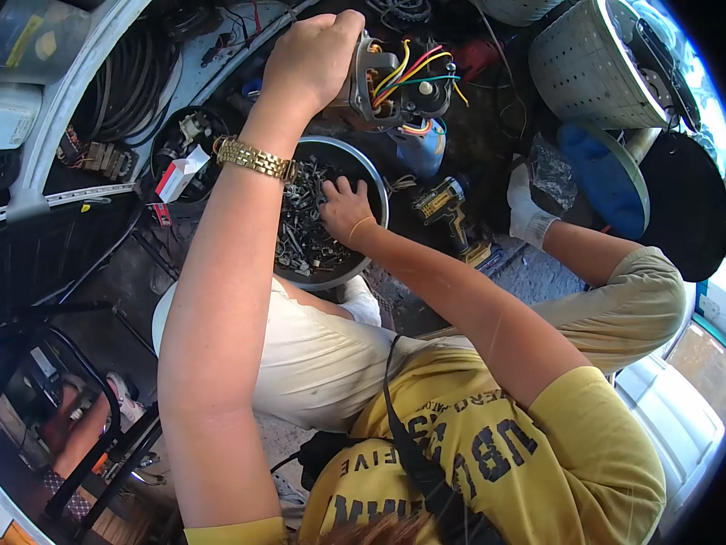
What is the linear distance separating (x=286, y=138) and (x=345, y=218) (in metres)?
0.29

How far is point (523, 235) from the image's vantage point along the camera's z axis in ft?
1.64

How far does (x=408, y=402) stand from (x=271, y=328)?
179mm

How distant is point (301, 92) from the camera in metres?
0.15

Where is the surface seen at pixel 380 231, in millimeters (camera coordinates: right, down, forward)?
(27, -61, 418)

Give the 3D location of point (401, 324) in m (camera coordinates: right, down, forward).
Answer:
(0.099, 0.131, 0.700)

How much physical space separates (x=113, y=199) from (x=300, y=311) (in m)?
0.63

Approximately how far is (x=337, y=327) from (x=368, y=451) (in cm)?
15.1

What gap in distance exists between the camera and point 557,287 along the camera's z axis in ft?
2.18

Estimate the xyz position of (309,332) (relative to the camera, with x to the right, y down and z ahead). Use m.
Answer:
(-0.053, 0.061, 0.276)

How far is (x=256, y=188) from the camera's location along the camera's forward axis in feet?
0.50

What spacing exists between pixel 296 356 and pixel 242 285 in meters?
0.12

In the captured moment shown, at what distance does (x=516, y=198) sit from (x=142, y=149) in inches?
34.28

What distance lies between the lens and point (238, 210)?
151 millimetres

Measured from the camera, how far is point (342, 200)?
0.46 meters

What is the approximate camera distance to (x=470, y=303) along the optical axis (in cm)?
29.6

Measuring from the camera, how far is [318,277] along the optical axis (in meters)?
0.58

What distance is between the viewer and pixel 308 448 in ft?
1.29
